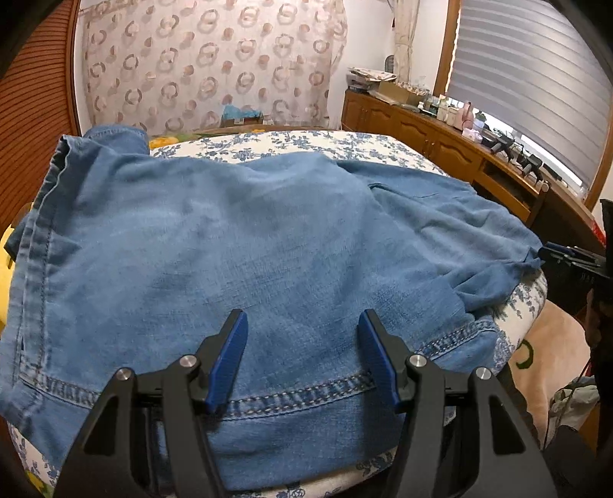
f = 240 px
**Give the pixel coordinates of the pants.**
(238,238)

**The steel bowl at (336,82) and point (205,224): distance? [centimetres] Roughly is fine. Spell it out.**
no steel bowl in this image

